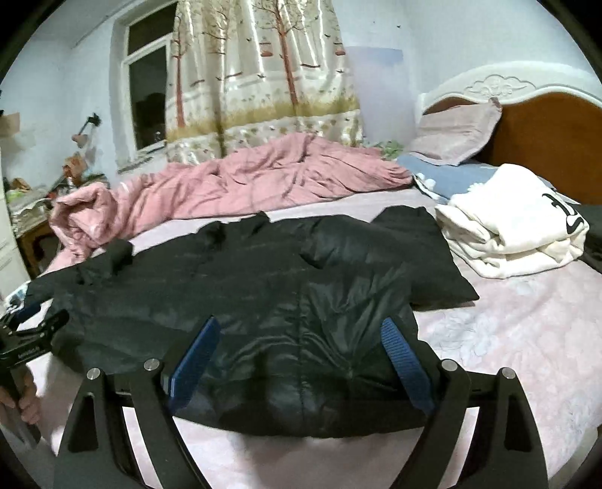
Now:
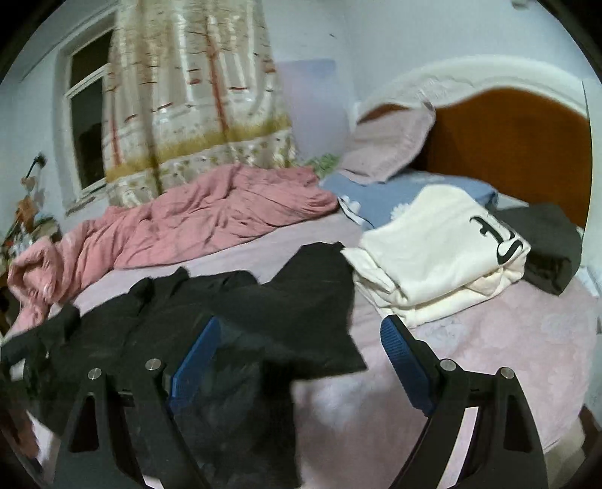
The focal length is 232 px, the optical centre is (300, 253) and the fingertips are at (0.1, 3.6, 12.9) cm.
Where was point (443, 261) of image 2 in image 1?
[526, 221]
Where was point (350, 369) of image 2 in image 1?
[464, 299]
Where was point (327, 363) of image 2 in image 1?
[446, 287]
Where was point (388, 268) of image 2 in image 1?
[483, 220]
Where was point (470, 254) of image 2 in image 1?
[546, 219]
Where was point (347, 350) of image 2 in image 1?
[461, 280]
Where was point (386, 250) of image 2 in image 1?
[477, 208]
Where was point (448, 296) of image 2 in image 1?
[531, 254]
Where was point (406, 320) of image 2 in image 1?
[498, 270]
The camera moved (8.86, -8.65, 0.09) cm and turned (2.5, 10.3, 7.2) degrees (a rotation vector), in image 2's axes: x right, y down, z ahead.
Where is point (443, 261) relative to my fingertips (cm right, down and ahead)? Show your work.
Match in image 1: (526, 221)
Lens distortion: too large to triangulate
Depth by eye ≈ 26.8 cm
Right of the camera ≈ 19.3 cm
Down from the camera ≈ 1.1 cm
From the fingertips = (right, down, depth) - fingertips = (19.3, 1.1, 26.8) - (0.1, 3.6, 12.9) = (19.2, -2.5, 13.9) cm
Between the fingers? no
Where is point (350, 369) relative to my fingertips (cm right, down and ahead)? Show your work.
Match in image 1: (464, 299)
Lens distortion: too large to triangulate
Depth by eye ≈ 22.5 cm
Right of the camera ≈ 5.5 cm
Down from the camera ≈ 12.6 cm
From the fingertips = (right, down, depth) - fingertips = (5.5, 12.6, 22.5) - (0.1, 3.6, 12.9) = (5.4, 9.0, 9.6) cm
Between the fingers? no
